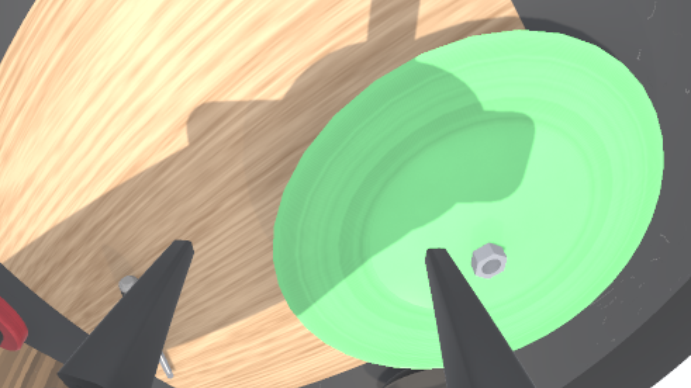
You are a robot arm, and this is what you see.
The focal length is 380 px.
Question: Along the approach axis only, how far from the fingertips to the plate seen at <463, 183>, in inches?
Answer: The forward offset of the plate seen at <463, 183> from the gripper's fingertips along the tool axis is 2.4 in.

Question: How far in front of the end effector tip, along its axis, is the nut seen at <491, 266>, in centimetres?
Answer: Only counting the approach direction, the nut seen at <491, 266> is forward of the fingertip plane by 5.8 cm.

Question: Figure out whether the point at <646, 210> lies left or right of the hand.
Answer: Horizontally, the point at <646, 210> is offset from the gripper to the right.

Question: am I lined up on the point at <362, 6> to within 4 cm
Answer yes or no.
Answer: no

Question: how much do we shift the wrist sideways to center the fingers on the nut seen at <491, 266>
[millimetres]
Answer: Taken left-right from the claw, the nut seen at <491, 266> is located 105 mm right.

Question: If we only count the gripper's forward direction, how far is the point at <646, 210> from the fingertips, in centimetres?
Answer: The approach depth from the fingertips to the point at <646, 210> is about 5.1 cm.

